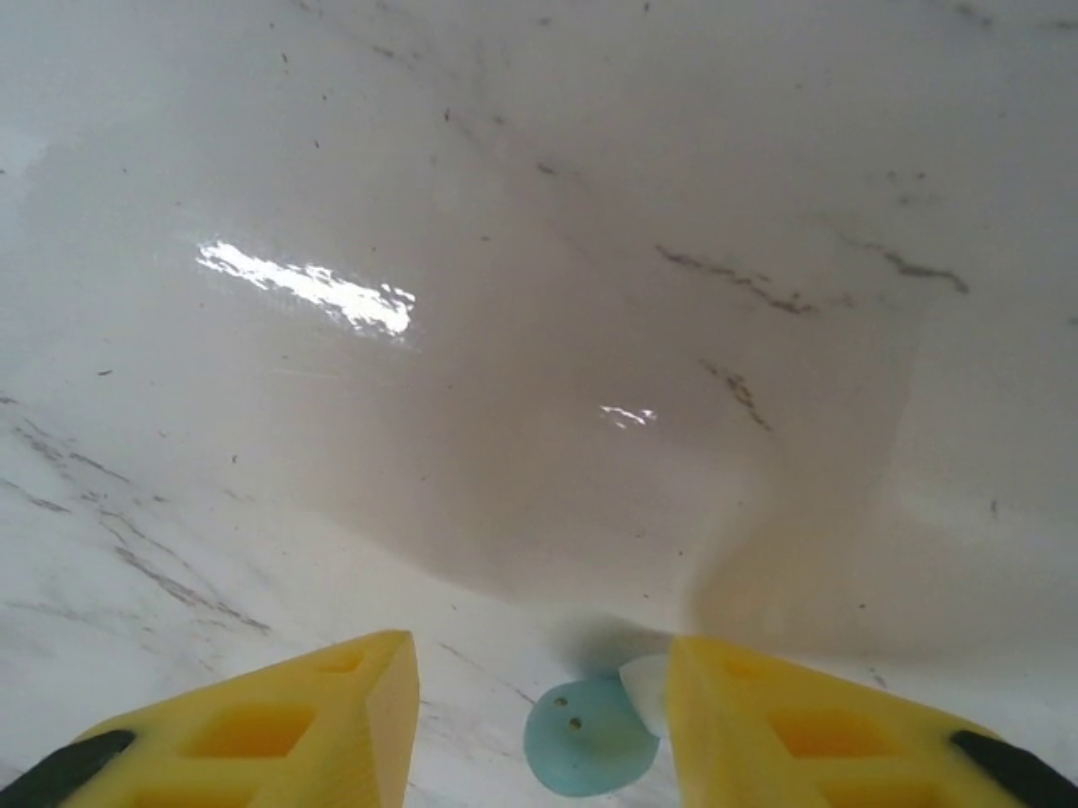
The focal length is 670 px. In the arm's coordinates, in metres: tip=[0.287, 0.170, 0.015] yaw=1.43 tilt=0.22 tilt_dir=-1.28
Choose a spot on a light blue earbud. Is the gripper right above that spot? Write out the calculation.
Light blue earbud: pixel (581, 744)
Spot straight below the gripper: (553, 615)
Error right in the picture: about 0.007 m
Error up in the picture: about -0.011 m
Picture right, in the arm's axes = (cos(yaw), sin(yaw)) = (cos(1.43), sin(1.43)) = (0.140, 0.990)
Picture up, in the arm's axes = (-sin(yaw), cos(yaw)) = (-0.990, 0.140)
Move = error right * picture right + error up * picture up = 0.007 * (0.140, 0.990) + (-0.011) * (-0.990, 0.140) = (0.012, 0.005) m
New position = tip + move = (0.287, 0.170) + (0.012, 0.005) = (0.299, 0.175) m
Length of the move = sqrt(0.012^2 + 0.005^2) = 0.013 m
Lined up (within 0.02 m)? 0.013 < 0.02, so yes
